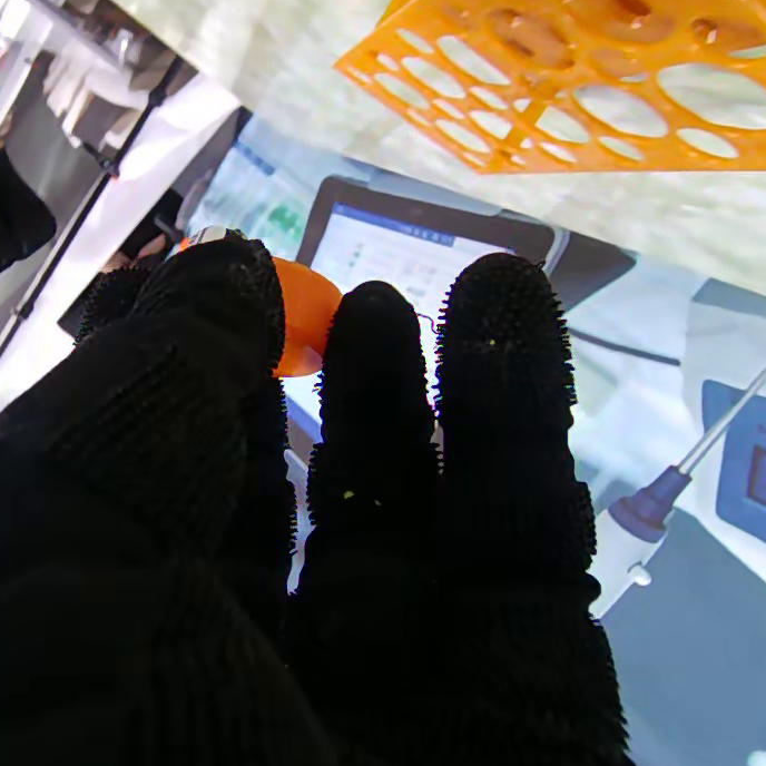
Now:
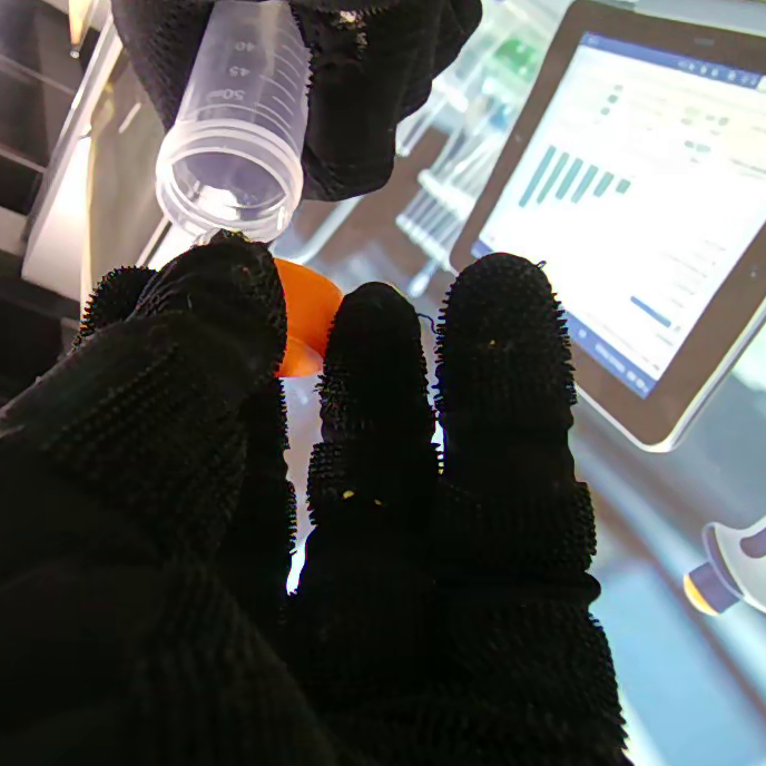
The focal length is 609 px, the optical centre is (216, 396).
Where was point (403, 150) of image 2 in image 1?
hidden
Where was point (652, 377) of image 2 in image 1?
hidden
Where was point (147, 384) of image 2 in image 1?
on the gripper
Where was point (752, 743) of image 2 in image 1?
out of view
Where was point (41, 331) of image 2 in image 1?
out of view
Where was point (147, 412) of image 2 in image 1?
on the gripper
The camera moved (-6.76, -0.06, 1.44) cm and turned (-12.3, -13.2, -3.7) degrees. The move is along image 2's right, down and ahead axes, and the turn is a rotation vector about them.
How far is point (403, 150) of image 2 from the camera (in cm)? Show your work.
In image 1: hidden, so can't triangulate
Estimated depth ≈ 96.2 cm
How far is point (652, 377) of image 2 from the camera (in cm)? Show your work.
In image 1: hidden, so can't triangulate
Estimated depth ≈ 57.5 cm
